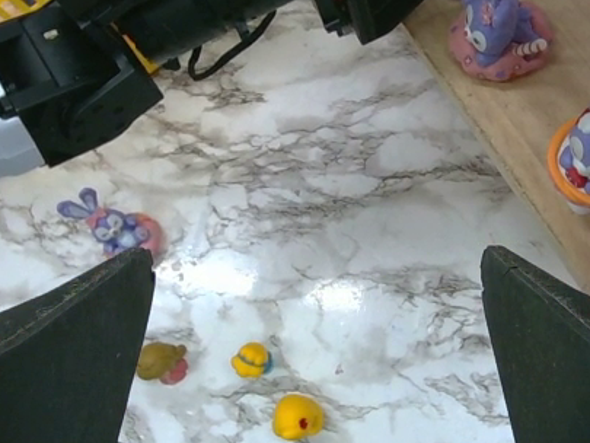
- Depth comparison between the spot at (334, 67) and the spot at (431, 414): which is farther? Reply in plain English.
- When the spot at (334, 67) and the spot at (431, 414) are compared by camera distance, the farther is the spot at (334, 67).
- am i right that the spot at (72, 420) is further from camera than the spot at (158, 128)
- No.
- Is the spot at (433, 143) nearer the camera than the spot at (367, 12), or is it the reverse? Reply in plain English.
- When the spot at (433, 143) and the spot at (367, 12) are compared by distance to the camera, the closer is the spot at (367, 12).
